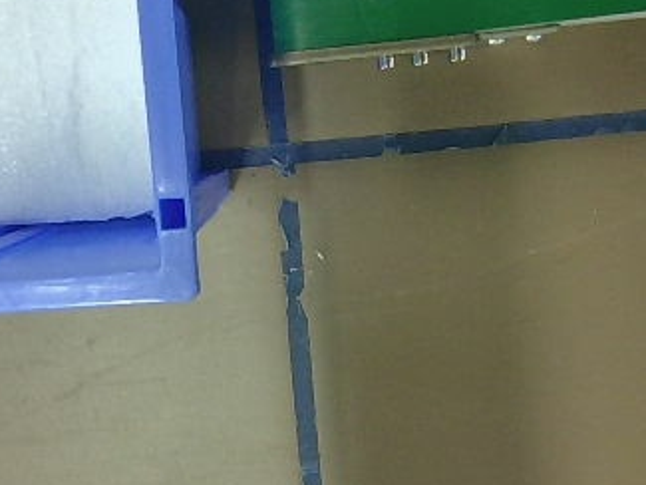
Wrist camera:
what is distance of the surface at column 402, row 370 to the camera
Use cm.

About 45.1cm

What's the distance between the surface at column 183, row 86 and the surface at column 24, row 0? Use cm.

About 11.3cm

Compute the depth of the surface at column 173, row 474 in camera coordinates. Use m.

About 0.457m

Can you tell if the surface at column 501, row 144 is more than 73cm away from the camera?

No

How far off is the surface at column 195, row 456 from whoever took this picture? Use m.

About 0.456m

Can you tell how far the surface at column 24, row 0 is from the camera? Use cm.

About 39.3cm

